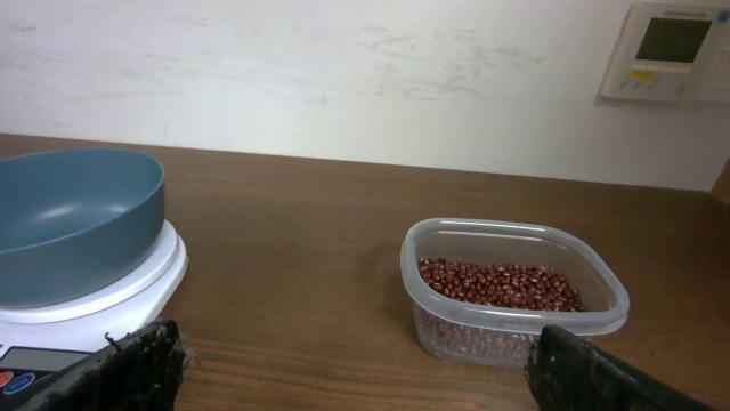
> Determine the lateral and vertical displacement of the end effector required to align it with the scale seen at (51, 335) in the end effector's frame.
Shift 22.3 cm to the left and 12.3 cm down.
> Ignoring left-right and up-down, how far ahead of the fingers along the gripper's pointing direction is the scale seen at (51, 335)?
About 12.7 cm.
